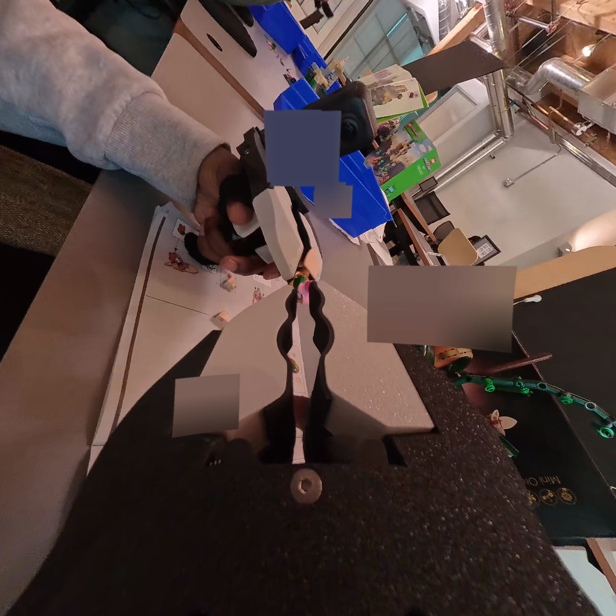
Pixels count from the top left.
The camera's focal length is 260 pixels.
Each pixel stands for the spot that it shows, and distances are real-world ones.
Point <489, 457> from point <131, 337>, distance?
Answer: about 19.7 centimetres
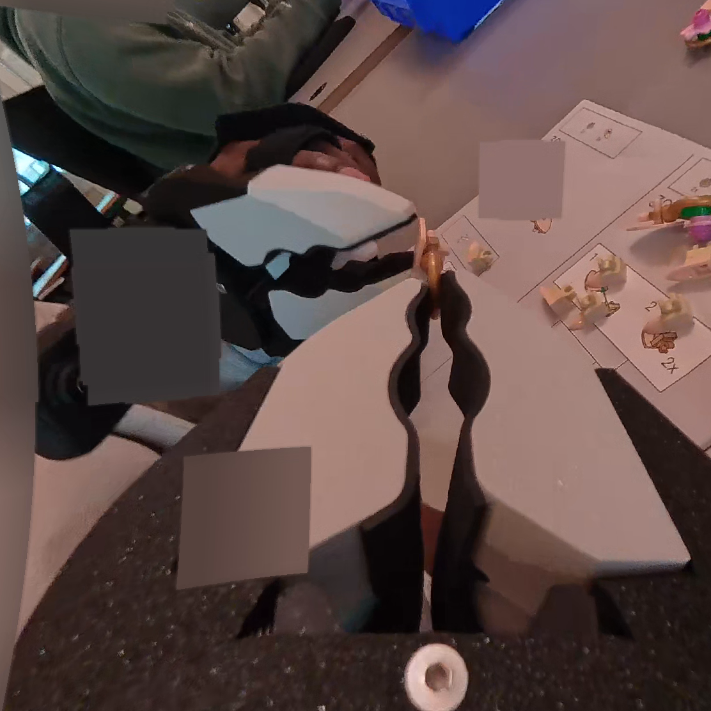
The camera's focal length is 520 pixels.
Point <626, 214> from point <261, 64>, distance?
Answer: about 78.3 centimetres
